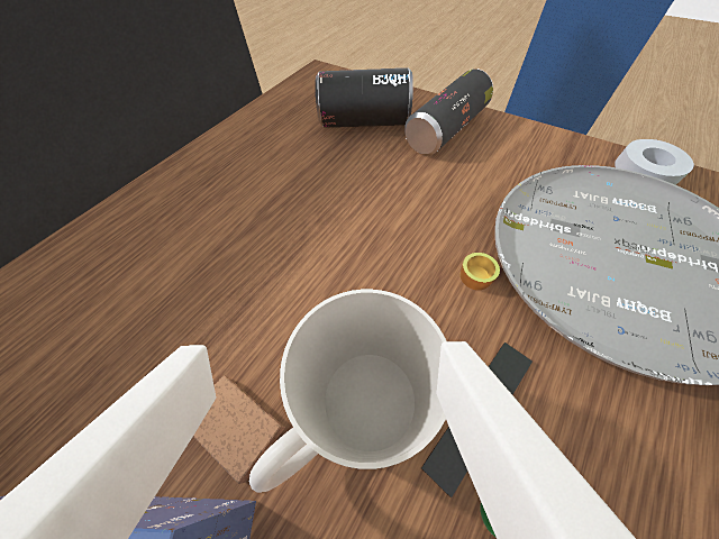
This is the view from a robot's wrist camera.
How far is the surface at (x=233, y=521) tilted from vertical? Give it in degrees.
0
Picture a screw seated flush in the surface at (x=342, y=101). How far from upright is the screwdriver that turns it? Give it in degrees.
66
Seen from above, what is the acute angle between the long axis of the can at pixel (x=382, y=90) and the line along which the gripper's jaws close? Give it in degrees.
2
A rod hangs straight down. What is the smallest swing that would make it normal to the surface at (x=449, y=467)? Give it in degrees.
0
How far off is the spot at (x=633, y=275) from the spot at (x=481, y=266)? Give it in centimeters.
13.3
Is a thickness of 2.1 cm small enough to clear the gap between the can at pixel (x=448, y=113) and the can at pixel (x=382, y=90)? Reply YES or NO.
NO
